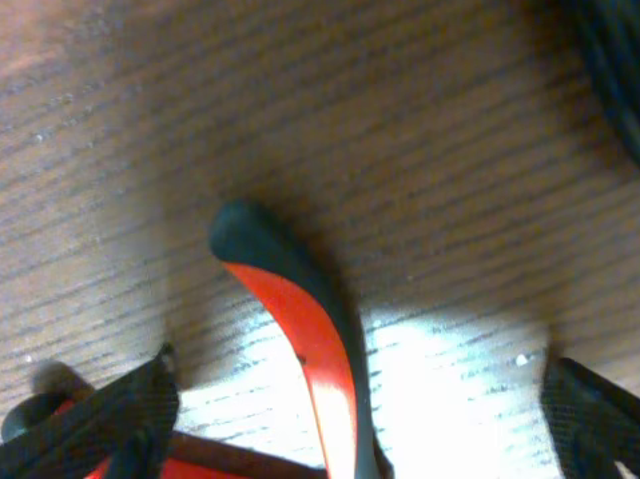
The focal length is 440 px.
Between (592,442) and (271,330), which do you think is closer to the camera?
(592,442)

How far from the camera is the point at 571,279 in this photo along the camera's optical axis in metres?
0.085

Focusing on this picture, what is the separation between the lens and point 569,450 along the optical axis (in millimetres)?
79

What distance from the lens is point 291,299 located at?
3.14 inches

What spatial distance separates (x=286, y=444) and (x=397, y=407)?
29 millimetres

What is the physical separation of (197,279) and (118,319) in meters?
0.022

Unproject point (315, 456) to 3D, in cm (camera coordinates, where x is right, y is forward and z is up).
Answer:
(-0.1, 10.6, -5.3)

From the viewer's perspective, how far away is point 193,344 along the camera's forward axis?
3.96 inches

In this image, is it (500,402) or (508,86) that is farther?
(500,402)

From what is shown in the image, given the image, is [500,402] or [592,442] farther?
[500,402]

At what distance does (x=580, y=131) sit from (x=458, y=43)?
0.028 meters

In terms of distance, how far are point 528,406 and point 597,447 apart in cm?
2.5

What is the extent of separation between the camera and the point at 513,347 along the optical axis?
0.091 metres

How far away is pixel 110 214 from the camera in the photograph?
9.3cm

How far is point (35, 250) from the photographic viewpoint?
0.098 meters

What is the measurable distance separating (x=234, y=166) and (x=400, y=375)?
2.27 inches

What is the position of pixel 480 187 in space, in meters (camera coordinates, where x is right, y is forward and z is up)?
(0.031, 0.081, 0.010)

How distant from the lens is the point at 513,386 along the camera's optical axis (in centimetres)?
9.4

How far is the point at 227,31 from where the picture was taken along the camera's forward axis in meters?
0.079

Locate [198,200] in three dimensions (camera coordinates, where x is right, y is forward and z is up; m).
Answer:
(-0.024, 0.090, 0.008)
